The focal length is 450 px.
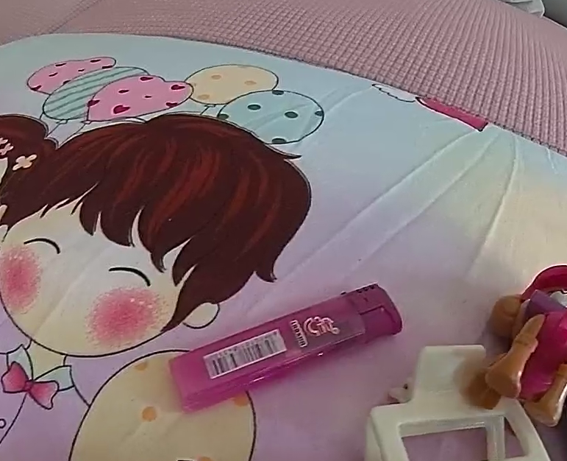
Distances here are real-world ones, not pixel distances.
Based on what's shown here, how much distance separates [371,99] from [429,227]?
0.395 feet

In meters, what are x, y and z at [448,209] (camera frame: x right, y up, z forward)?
(0.079, 0.012, 0.209)

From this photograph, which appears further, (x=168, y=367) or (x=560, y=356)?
(x=168, y=367)

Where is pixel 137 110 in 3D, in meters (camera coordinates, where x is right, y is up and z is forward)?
(-0.088, 0.073, 0.252)

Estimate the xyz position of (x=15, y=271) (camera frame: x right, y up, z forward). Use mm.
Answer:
(-118, -9, 172)

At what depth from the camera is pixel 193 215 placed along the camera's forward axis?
7.60 inches

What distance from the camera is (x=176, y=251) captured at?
18.0 cm

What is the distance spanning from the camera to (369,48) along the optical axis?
1.212 feet

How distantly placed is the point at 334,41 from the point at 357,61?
3.9cm

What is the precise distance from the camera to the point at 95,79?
282mm

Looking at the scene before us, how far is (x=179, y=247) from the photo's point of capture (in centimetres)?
18.1

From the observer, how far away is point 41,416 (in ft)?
0.440

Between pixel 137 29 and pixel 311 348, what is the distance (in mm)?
380

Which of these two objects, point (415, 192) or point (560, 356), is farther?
point (415, 192)

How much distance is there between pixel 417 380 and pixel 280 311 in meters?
0.058

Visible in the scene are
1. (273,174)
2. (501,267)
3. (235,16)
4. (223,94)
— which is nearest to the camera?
(501,267)

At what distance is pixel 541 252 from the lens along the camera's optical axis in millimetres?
194

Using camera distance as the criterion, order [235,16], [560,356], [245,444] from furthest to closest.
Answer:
[235,16] → [245,444] → [560,356]

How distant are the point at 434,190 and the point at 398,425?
0.136 m

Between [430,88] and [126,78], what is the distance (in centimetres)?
22.6

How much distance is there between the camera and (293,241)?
186 millimetres

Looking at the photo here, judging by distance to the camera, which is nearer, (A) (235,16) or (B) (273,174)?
(B) (273,174)

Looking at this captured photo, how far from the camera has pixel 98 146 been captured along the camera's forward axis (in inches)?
8.85
